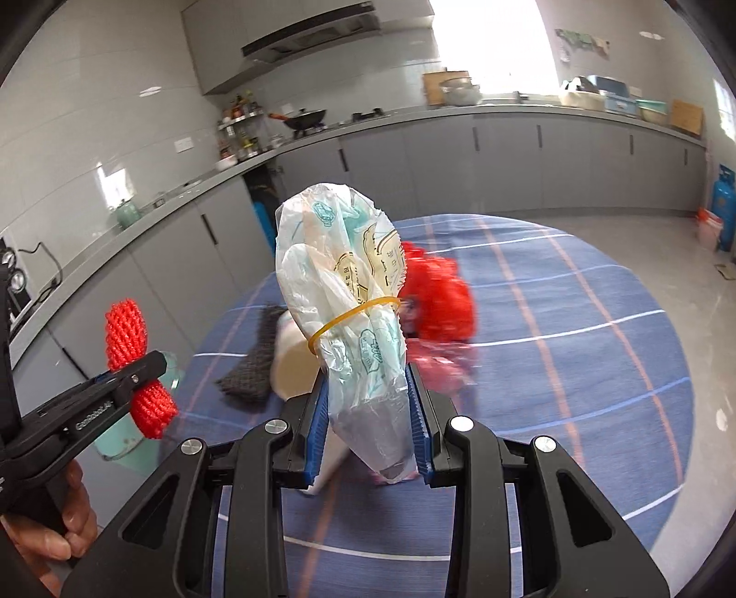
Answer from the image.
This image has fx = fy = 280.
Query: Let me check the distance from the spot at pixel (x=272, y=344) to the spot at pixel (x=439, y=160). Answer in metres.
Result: 1.600 m.
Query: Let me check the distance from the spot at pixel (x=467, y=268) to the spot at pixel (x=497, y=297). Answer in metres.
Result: 0.068 m.
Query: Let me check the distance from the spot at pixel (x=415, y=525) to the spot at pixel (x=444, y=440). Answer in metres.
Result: 0.123 m.
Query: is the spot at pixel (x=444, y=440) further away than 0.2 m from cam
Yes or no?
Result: No.
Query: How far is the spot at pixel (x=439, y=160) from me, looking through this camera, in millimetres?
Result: 1498 mm.
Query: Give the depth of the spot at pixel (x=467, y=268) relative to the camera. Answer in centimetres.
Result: 34.8 cm.
